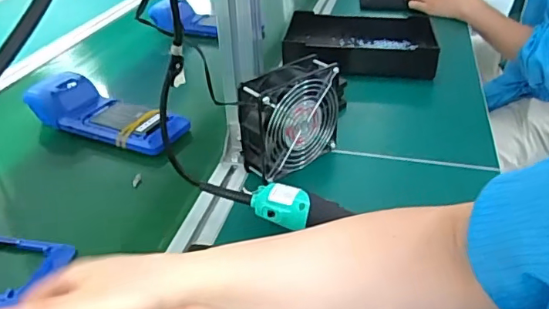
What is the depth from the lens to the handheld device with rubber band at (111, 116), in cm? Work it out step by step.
Edge pixels: (33, 84), (172, 143)
Actual size parallel to the image plane: about 20.3 cm
Size in the image = sqrt((172 - 33)^2 + (143 - 84)^2) = 151 px
Focal length: about 490 px
Depth = focal length * actual size / size in the image = 490 * 20.3 / 151 = 65.9 cm
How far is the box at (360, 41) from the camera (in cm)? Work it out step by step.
Edge pixels: (282, 40), (439, 50)
Actual size parallel to the image plane: about 27.5 cm
Size in the image = sqrt((439 - 282)^2 + (50 - 40)^2) = 157 px
Depth = focal length * actual size / size in the image = 490 * 27.5 / 157 = 85.8 cm
